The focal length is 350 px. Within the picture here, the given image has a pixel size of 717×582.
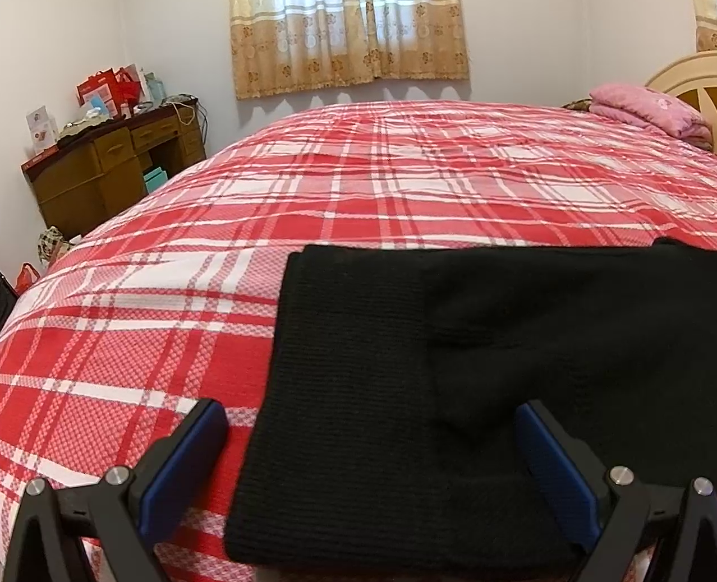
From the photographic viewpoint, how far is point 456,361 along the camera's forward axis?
0.359 ft

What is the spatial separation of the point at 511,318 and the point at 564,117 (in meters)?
1.159

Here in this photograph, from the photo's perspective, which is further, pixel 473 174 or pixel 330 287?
pixel 473 174

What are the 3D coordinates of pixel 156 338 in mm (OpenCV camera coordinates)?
(-86, 19, 127)

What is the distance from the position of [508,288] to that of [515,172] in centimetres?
25.1

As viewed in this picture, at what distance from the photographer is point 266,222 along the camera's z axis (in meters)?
0.219

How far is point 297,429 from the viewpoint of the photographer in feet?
0.278

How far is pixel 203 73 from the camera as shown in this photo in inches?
70.14

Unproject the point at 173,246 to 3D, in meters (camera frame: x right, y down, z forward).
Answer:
(-0.117, -0.029, 0.193)

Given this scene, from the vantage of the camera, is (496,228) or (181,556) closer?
(181,556)

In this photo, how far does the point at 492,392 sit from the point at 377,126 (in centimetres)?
58.6

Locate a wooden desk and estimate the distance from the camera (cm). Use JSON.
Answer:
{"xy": [115, 163], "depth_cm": 118.1}

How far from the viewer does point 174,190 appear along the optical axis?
323 mm

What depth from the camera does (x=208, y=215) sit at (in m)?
0.240

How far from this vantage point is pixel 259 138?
528mm

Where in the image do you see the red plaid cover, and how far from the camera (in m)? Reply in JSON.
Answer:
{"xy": [322, 191], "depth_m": 0.276}

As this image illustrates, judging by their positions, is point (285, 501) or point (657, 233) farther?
point (657, 233)

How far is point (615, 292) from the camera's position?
0.433 feet

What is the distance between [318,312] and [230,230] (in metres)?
0.123
